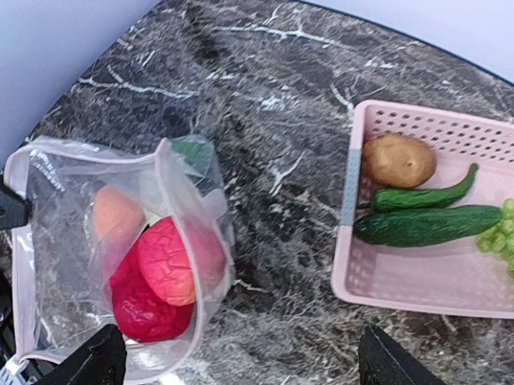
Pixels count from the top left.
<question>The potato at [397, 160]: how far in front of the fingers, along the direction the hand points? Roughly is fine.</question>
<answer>24 centimetres</answer>
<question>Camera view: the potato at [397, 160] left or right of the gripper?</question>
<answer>right</answer>
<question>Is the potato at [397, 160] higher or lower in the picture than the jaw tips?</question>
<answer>higher</answer>
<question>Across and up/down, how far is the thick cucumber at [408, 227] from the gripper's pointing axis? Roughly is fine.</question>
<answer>17 centimetres right, 9 centimetres down</answer>
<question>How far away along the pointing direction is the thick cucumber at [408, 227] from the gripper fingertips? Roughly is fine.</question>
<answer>19 centimetres</answer>
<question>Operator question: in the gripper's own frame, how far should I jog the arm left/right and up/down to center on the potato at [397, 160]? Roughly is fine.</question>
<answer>16 centimetres right, 3 centimetres down</answer>
